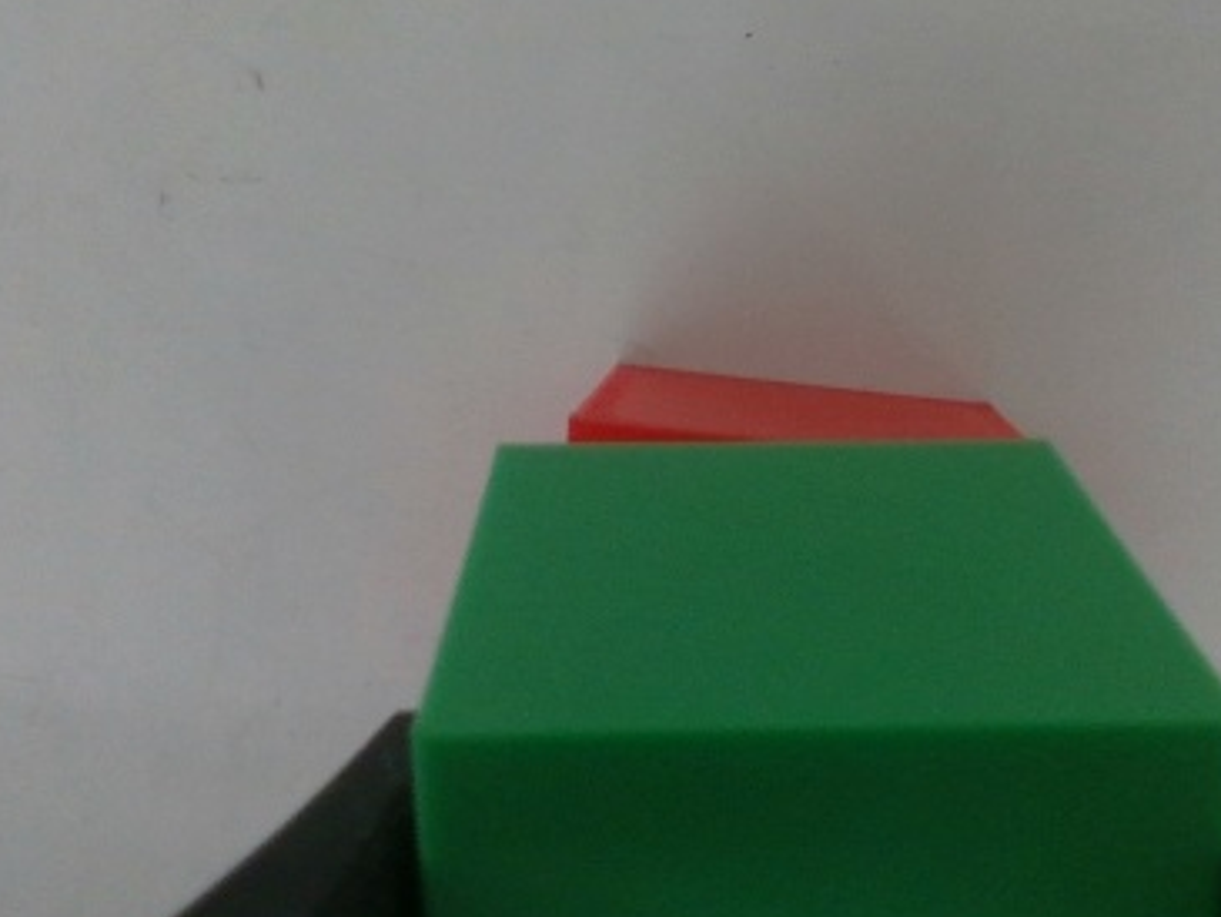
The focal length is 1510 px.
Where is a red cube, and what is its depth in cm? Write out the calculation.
Pixel: (784, 406)
Endpoints: (583, 403), (988, 403)
Span in pixels = 988 − 583 = 405 px
True span ≈ 5.3 cm
Distance = focal length × true span / span in pixels = 1510 × 5.3 / 405 = 19.8 cm
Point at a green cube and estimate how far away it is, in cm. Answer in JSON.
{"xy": [814, 734], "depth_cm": 9.6}
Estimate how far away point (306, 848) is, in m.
0.094
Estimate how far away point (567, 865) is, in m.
0.097
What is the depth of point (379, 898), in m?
0.093
